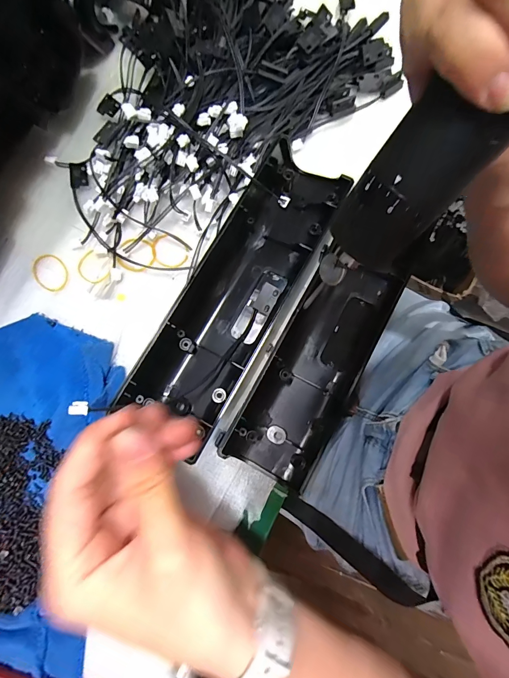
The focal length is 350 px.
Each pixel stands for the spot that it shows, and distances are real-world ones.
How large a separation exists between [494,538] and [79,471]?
222 mm

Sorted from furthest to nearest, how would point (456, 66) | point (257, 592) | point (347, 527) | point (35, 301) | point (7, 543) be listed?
1. point (347, 527)
2. point (35, 301)
3. point (7, 543)
4. point (257, 592)
5. point (456, 66)

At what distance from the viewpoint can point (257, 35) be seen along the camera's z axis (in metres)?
0.286

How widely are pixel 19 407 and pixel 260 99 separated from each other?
31.0 centimetres

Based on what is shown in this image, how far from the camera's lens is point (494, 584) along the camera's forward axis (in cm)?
18.7

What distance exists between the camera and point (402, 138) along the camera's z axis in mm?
120

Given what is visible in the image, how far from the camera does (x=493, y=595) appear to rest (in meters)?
0.187

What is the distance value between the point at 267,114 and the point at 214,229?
104 millimetres

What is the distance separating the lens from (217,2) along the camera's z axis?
28.9cm

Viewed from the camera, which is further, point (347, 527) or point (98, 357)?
point (347, 527)

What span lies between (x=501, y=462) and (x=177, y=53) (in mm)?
380

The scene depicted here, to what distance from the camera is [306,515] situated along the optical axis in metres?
0.449

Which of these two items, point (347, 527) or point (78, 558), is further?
point (347, 527)

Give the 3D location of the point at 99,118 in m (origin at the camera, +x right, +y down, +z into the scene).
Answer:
(-0.136, -0.194, 0.309)

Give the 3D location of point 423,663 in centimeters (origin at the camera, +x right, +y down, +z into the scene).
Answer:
(24.8, 47.7, 51.6)

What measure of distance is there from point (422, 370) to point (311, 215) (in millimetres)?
251

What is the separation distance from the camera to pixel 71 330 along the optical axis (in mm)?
274

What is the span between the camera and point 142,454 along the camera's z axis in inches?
5.94

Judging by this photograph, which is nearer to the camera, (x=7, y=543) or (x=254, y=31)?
(x=7, y=543)

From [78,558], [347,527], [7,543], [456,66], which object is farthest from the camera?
[347,527]

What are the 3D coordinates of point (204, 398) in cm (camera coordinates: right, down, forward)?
(-3.7, 4.4, 26.2)

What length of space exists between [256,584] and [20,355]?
0.226 m

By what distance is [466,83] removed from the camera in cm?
9.9
